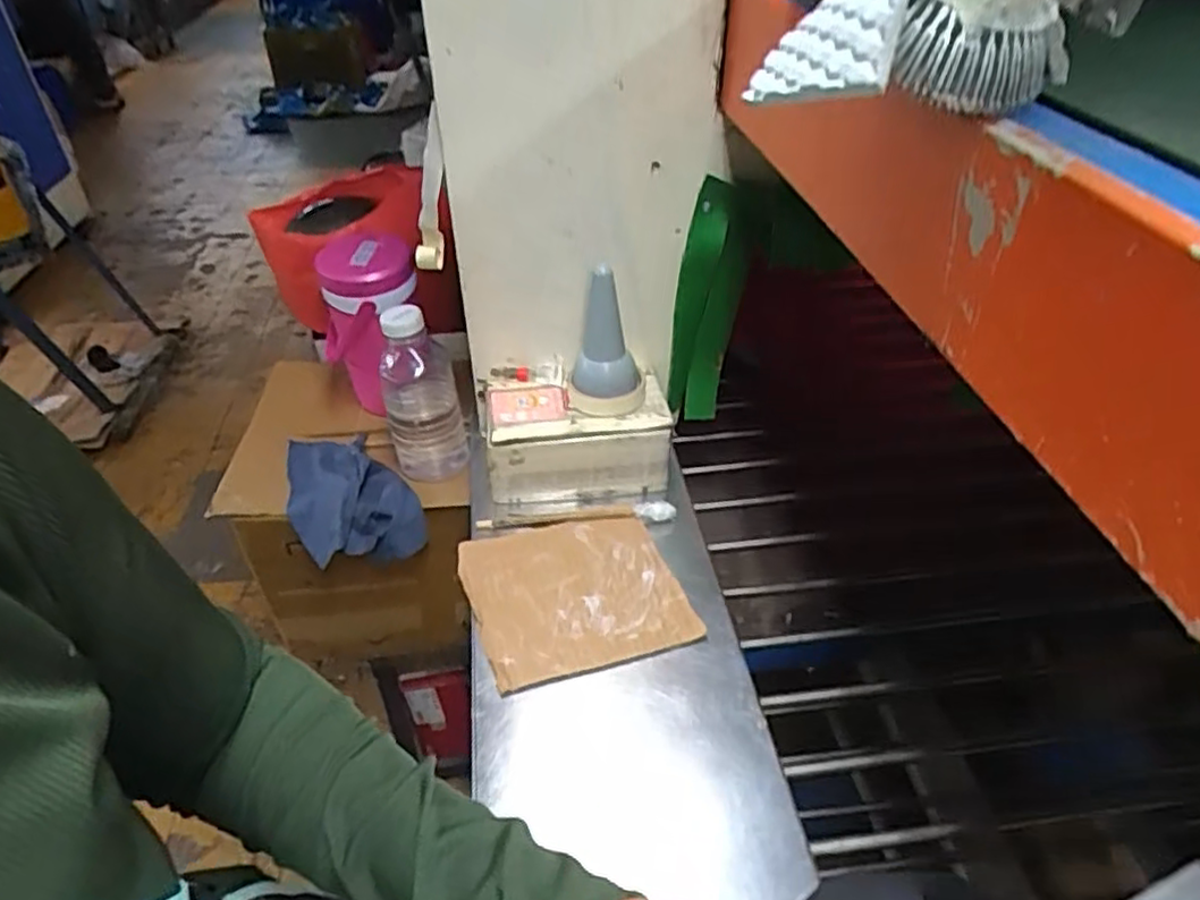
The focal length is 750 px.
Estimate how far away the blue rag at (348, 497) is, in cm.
93.3
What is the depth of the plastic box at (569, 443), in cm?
81.2
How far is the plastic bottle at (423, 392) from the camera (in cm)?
90.7
